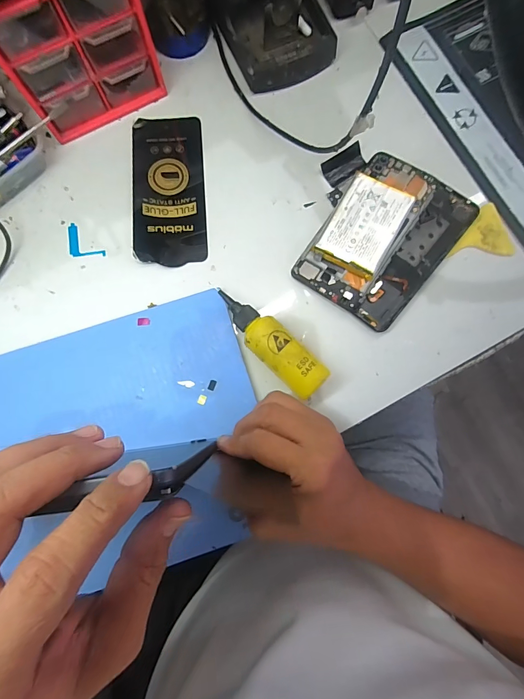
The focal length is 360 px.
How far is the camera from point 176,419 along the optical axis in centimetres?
32.0

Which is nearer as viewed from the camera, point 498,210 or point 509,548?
point 509,548

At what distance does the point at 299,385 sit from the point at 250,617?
19.6 centimetres

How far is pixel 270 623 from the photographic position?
28.4 cm

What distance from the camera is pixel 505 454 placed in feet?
3.507

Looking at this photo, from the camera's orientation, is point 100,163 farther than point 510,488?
No

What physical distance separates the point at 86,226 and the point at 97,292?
2.70 inches

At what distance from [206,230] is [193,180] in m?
0.055

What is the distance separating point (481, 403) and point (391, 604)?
0.964 metres

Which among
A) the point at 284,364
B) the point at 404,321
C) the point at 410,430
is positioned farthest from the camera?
the point at 410,430

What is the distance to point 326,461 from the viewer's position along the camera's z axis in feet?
0.808

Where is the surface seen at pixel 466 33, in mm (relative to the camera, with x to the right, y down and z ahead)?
(224, -345, 395)

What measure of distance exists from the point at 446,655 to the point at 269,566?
151 millimetres

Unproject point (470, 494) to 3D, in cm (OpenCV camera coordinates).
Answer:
(61.5, 42.8, 106.6)

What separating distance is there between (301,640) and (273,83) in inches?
19.50

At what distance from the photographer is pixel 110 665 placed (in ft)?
0.496

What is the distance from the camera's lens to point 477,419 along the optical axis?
109.0cm

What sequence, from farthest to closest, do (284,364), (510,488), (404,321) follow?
(510,488) → (404,321) → (284,364)

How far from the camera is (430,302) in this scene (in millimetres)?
344

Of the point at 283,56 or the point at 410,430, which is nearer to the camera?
the point at 283,56

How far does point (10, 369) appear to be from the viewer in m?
0.326

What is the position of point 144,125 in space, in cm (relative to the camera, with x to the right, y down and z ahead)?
(-12.2, -23.2, 37.3)

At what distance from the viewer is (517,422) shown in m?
1.084
